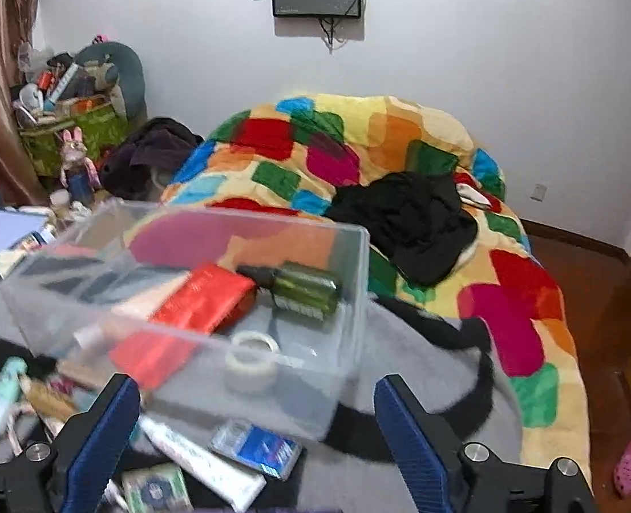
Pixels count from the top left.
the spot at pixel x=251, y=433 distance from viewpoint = 190 millimetres.
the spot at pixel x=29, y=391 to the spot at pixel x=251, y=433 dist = 149 millimetres.
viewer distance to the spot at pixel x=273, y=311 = 303 millimetres.
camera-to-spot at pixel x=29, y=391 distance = 157 millimetres.
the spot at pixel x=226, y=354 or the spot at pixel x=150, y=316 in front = The spot at pixel x=226, y=354.
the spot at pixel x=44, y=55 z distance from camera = 1348 millimetres.
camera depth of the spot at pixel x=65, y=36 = 1411 millimetres.
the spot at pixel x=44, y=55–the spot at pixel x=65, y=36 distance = 177 millimetres.
